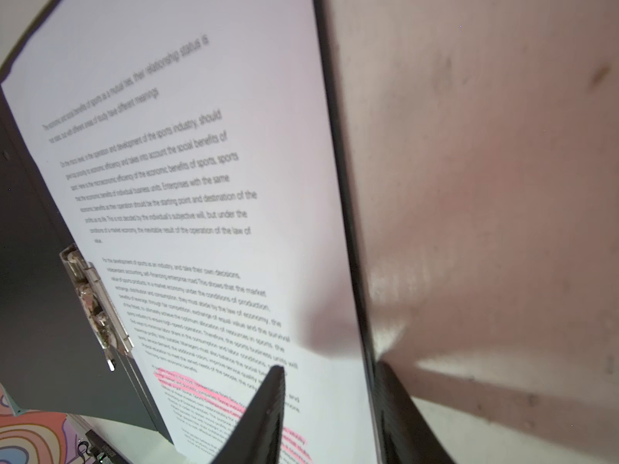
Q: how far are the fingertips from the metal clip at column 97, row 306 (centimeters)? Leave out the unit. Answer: 20.0
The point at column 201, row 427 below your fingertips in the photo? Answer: yes
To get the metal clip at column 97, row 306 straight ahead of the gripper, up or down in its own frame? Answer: down
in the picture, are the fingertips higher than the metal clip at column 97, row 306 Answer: no
